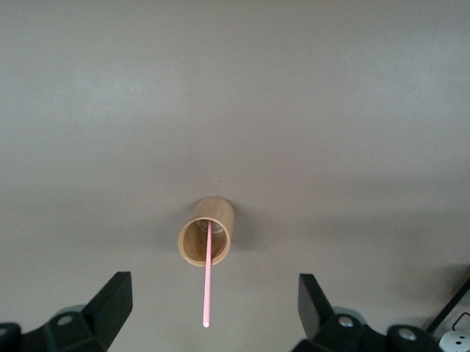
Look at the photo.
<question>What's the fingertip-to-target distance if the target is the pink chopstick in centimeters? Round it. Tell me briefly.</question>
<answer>25 cm.</answer>
